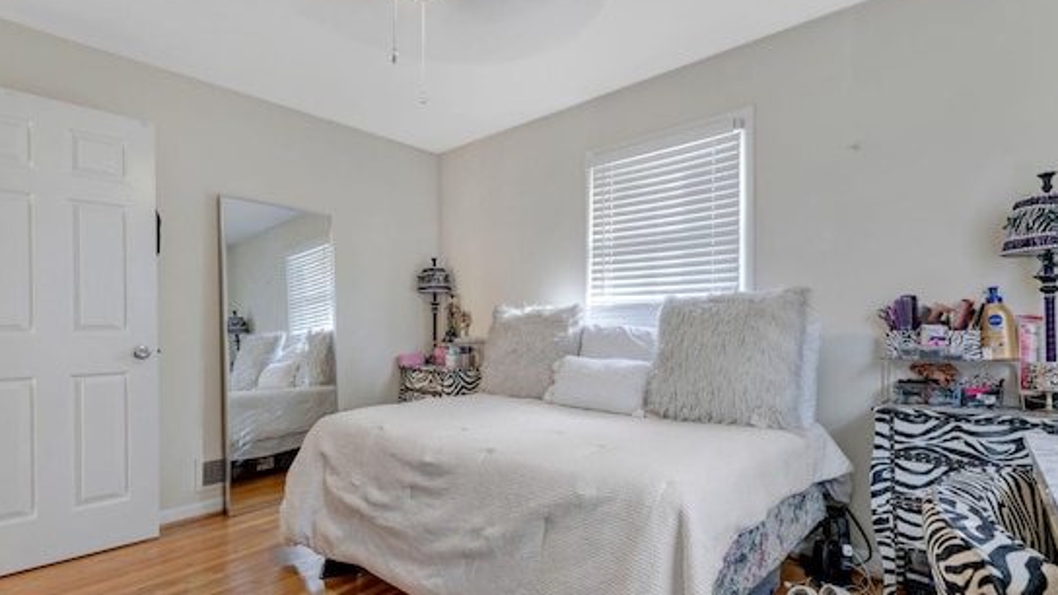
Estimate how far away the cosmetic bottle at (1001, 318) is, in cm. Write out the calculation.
Edge pixels: (995, 285), (1001, 360)
Actual size ≈ 28.0 cm
Size in pixels = √((1001 - 995)² + (360 - 285)²) = 75 px
Focal length ≈ 510 px
Distance from the camera = focal length · actual size / size in pixels = 510 · 28.0 / 75 = 190.4 cm
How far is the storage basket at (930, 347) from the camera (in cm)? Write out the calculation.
Edge pixels: (885, 343), (981, 344)
Actual size ≈ 37.4 cm
Size in pixels = √((981 - 885)² + (344 - 343)²) = 96 px
Distance from the camera = focal length · actual size / size in pixels = 510 · 37.4 / 96 = 198.7 cm
